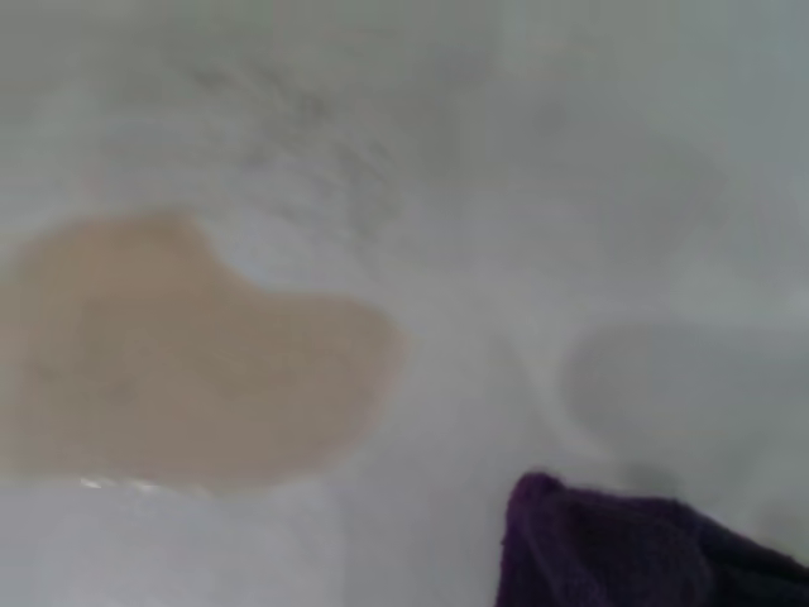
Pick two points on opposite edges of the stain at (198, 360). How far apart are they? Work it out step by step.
Actual size ≈ 6.8 cm
Edge pixels: (189, 487), (207, 245)
Apparent size = √((207 - 189)² + (487 - 245)²) = 243 px
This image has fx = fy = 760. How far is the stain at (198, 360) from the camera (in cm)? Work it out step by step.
Depth = focal length × actual size / apparent size = 760 × 6.8 / 243 = 21.3 cm
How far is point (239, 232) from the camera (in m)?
0.22
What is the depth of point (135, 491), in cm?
20.2
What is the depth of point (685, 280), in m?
0.23
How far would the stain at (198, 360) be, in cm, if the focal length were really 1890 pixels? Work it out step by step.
Depth = focal length × actual size / apparent size = 1890 × 6.8 / 243 = 52.9 cm
